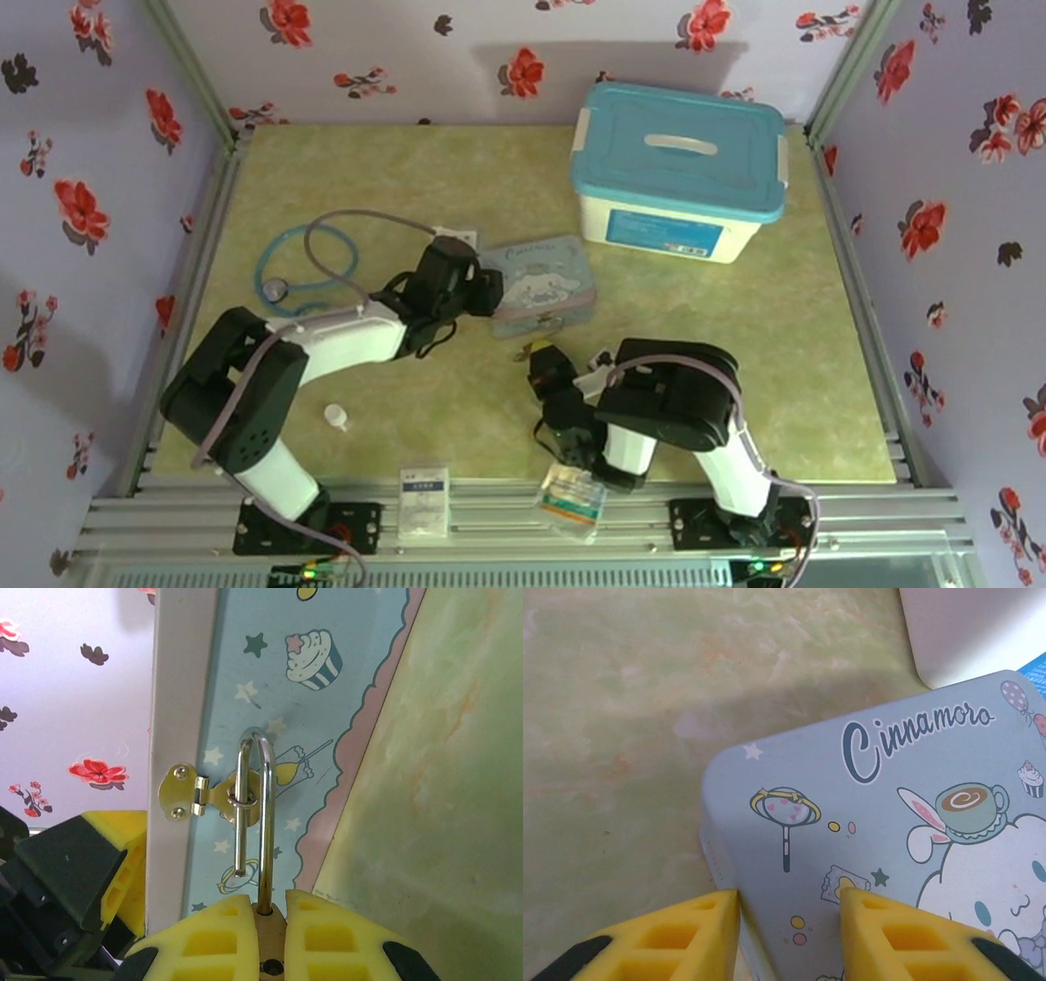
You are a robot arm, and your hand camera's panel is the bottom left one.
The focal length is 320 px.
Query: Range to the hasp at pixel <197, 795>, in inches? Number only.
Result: 4.4
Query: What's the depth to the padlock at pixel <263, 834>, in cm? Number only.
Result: 9.1
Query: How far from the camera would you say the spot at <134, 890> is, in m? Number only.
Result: 0.186
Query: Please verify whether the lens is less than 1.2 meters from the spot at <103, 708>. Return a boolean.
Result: True
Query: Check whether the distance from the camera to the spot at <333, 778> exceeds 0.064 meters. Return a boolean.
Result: True
